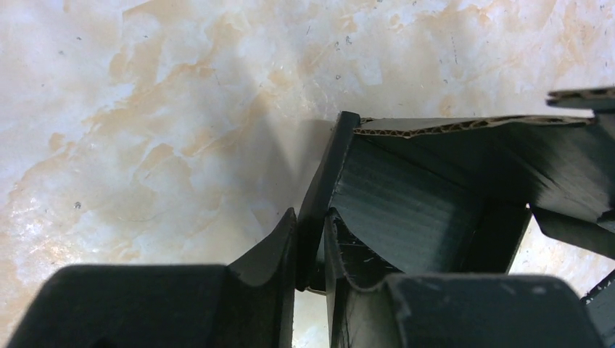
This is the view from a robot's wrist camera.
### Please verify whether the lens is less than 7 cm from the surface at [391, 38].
No

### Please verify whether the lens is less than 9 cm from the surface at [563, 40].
No

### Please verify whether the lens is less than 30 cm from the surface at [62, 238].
Yes

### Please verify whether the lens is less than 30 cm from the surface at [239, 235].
Yes

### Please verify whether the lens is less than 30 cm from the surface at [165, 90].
Yes

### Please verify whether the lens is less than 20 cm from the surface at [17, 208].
Yes

